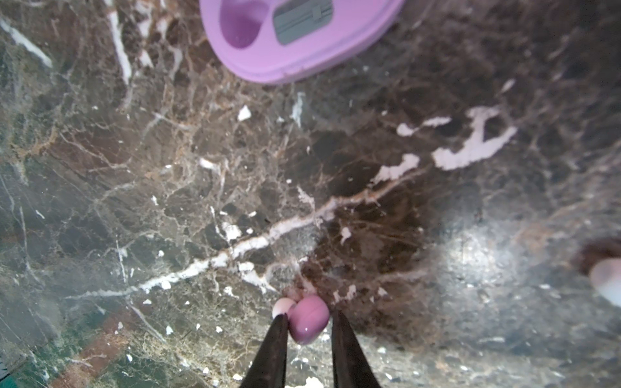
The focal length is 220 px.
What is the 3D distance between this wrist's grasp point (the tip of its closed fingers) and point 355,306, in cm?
2.3

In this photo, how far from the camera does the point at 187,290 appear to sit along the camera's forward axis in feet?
0.422

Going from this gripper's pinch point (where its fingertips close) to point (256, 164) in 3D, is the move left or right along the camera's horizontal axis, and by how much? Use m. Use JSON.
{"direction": "left", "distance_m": 0.020}

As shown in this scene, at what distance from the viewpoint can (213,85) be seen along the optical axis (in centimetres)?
8.8

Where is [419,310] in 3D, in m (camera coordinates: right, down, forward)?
(0.044, 0.040, 0.086)

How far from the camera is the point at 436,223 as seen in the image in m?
0.075

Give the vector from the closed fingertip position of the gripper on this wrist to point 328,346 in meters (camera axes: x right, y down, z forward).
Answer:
(0.011, 0.015, 0.011)

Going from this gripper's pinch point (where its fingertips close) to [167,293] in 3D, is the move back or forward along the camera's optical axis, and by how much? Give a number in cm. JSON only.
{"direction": "forward", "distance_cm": 4.1}

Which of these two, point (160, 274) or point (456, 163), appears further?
point (160, 274)

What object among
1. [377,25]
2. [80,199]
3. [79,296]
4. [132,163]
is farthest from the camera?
[79,296]

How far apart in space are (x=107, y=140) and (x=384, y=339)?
6.53 inches

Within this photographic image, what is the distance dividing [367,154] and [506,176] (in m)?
0.041

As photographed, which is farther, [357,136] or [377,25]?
[357,136]

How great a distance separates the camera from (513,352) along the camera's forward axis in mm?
78

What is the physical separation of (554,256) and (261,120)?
4.18 inches

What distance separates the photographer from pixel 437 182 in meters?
0.072

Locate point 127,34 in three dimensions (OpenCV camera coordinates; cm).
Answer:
(-7.8, -6.8, 9.4)

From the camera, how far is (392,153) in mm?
74

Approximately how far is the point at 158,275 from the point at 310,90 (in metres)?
0.135

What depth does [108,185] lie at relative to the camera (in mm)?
125

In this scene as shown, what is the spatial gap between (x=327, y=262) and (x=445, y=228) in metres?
0.046

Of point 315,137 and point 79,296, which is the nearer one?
point 315,137

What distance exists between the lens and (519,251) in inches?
2.73

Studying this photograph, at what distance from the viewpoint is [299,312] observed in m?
0.095

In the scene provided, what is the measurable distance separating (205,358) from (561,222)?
18.6cm

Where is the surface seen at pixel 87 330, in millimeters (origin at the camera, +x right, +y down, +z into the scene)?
(-192, 104, 188)

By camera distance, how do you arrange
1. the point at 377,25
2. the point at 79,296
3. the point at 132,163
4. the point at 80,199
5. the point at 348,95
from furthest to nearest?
1. the point at 79,296
2. the point at 80,199
3. the point at 132,163
4. the point at 348,95
5. the point at 377,25
